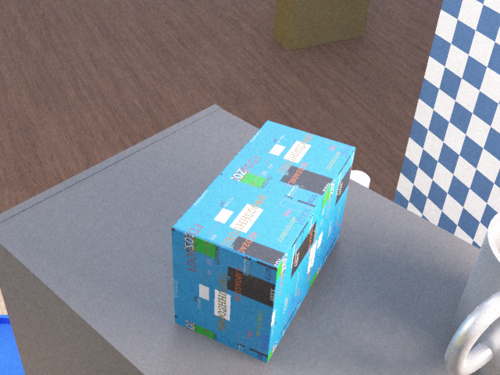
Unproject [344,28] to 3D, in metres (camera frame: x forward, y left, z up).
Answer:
(2.842, -0.420, 0.703)

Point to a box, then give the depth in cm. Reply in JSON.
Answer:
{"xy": [259, 237], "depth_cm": 32.5}

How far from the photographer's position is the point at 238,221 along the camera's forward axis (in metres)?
0.334

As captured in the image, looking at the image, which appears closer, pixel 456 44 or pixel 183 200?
pixel 183 200

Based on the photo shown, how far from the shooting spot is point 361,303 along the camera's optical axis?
0.396 m

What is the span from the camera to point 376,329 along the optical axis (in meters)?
0.381

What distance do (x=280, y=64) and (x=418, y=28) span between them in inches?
30.84

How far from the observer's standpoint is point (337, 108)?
242.5 cm

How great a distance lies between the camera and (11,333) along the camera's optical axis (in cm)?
80.5

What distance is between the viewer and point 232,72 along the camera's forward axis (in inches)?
102.59

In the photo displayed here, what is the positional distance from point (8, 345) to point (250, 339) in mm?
542

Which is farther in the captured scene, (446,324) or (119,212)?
(119,212)

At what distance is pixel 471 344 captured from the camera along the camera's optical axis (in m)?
0.309

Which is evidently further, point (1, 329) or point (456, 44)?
point (456, 44)

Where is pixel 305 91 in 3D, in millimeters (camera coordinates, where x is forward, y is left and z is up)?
(2517, -216, 378)

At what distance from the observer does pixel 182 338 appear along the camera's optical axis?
36.8 cm

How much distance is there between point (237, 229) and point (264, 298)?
0.123 feet

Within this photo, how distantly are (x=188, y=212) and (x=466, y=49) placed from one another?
0.710 m
